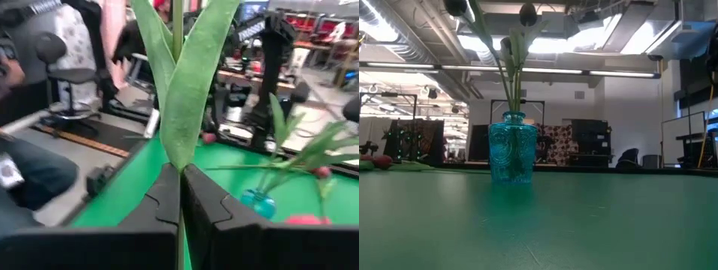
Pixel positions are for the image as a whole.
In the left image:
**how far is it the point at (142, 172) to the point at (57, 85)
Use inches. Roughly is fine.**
roughly 99 inches

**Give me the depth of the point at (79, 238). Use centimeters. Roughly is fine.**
Estimated at 3 centimeters.

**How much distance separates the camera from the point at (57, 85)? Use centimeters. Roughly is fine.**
Roughly 270 centimeters.

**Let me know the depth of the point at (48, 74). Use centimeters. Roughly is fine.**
The point at (48, 74) sits about 231 centimeters away.

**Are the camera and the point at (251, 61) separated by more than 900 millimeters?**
Yes.

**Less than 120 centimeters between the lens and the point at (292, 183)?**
Yes.

